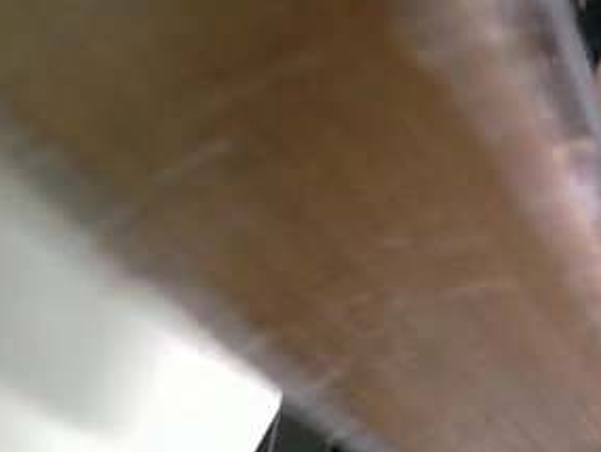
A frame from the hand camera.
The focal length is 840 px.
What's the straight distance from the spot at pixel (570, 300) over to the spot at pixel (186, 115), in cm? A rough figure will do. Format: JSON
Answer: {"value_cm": 4}
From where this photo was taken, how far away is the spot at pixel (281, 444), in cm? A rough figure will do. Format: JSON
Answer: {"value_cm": 8}
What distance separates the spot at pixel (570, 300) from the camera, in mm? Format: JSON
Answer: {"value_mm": 71}
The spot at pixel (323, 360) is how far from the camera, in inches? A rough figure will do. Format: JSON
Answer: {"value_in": 3}
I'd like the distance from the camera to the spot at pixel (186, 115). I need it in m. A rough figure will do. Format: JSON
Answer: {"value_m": 0.06}
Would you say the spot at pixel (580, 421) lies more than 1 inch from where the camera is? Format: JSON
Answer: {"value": true}
